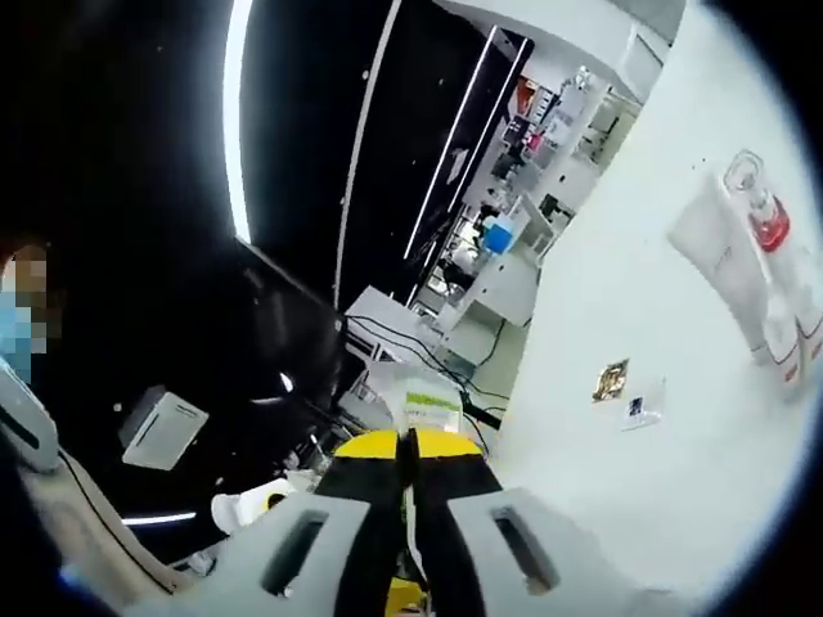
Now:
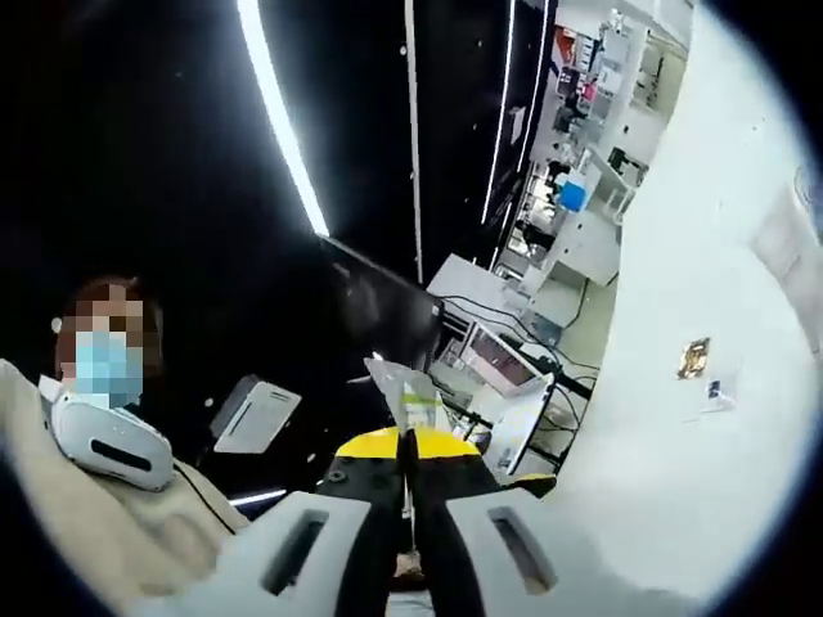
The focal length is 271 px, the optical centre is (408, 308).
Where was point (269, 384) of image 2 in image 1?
[176, 397]
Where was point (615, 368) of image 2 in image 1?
[528, 392]
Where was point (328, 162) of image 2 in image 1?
[265, 173]
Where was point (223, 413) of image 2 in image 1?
[131, 421]
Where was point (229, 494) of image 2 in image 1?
[140, 510]
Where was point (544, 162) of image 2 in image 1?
[476, 205]
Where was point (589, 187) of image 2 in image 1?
[516, 230]
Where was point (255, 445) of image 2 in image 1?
[162, 461]
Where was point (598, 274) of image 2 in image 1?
[515, 315]
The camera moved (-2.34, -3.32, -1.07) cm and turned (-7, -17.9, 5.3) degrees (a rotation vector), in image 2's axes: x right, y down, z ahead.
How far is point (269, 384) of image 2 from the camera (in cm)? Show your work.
Match in image 1: (176, 397)
Lens distortion: too large to triangulate
Depth by eye ≈ 231.3 cm
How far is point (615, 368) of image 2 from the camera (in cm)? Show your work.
Match in image 1: (528, 392)
Lens distortion: too large to triangulate
Depth by eye ≈ 49.2 cm
